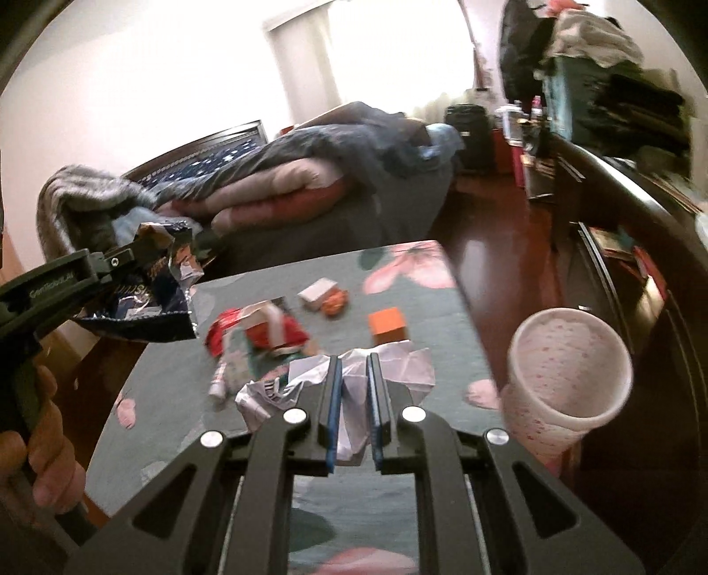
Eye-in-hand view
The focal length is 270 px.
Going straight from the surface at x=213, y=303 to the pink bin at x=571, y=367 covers 71.8 centimetres.
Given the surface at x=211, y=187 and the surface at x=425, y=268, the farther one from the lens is the surface at x=211, y=187.
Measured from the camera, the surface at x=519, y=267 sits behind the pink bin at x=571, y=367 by 78.2 centimetres.
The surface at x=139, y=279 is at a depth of 12.0 centimetres.
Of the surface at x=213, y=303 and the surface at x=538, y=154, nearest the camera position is the surface at x=213, y=303.
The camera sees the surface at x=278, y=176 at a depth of 65.4 centimetres.
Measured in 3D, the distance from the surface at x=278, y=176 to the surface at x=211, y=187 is 37.3 centimetres.
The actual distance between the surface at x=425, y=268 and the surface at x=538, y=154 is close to 149.5 centimetres.
